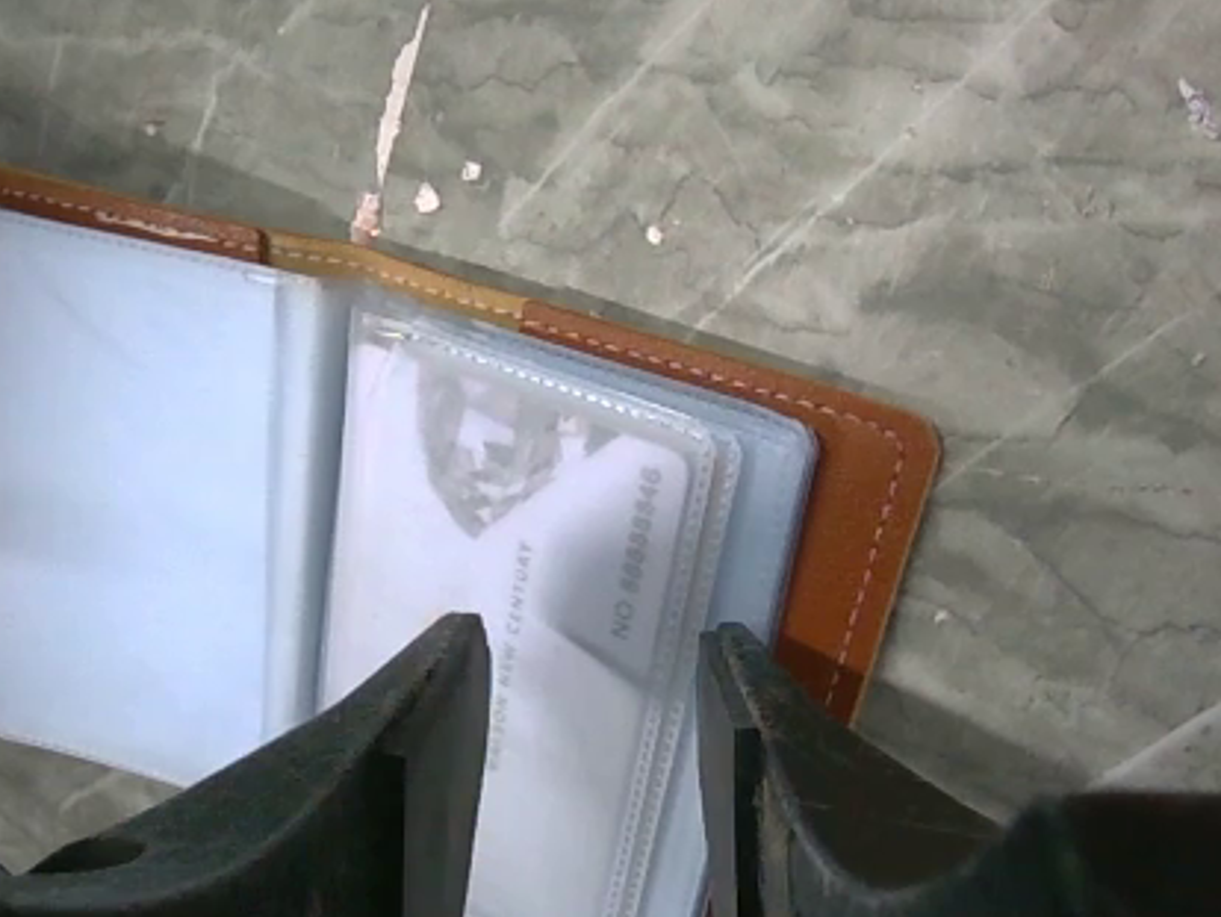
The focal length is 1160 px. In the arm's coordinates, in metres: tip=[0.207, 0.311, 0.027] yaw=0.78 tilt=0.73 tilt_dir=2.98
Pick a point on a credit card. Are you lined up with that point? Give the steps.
Credit card: pixel (555, 555)
Spot straight below the gripper: (638, 612)
Offset right in the image ≈ -0.012 m
Offset up in the image ≈ 0.006 m
Image right, in the arm's axes = (cos(yaw), sin(yaw)) = (cos(0.78), sin(0.78)) = (0.711, 0.703)
Image up, in the arm's axes = (-sin(yaw), cos(yaw)) = (-0.703, 0.711)
Move = offset right · image right + offset up · image up = -0.012 · (0.711, 0.703) + 0.006 · (-0.703, 0.711) = (-0.013, -0.004) m
New position = tip + move = (0.207, 0.311) + (-0.013, -0.004) = (0.194, 0.307) m
Distance to move = √((-0.013)² + (-0.004)²) = 0.014 m
Lined up (within 0.02 m)? 0.014 < 0.02, so yes
